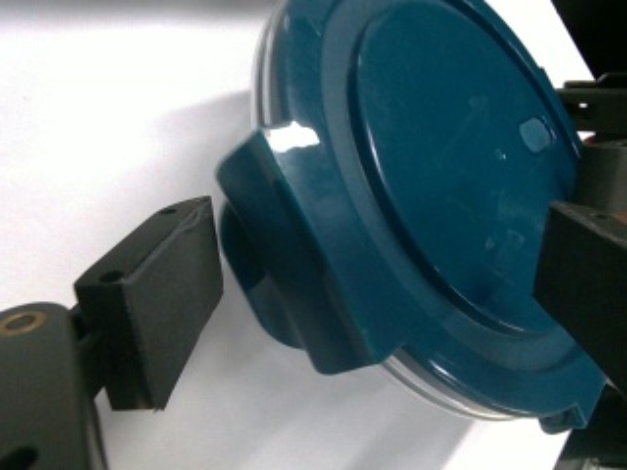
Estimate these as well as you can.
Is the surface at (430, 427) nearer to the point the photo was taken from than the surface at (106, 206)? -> no
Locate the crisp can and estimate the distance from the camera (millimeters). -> not visible
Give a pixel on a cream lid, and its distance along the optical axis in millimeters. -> not found
